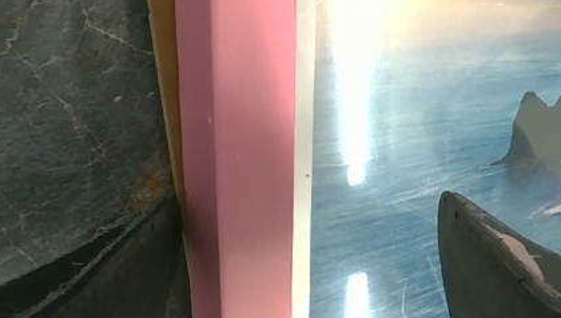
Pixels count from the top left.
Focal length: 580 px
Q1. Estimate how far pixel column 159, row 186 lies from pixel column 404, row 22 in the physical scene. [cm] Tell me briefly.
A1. The straight-line distance between pixel column 404, row 22 and pixel column 159, row 186 is 8.3 centimetres.

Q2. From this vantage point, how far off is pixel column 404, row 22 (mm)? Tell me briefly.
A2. The camera sees pixel column 404, row 22 at a depth of 165 millimetres.

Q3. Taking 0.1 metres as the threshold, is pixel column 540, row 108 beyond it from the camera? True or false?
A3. True

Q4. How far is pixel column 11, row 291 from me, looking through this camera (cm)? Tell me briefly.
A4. Pixel column 11, row 291 is at a depth of 8.9 centimetres.

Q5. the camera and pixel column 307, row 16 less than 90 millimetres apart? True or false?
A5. False

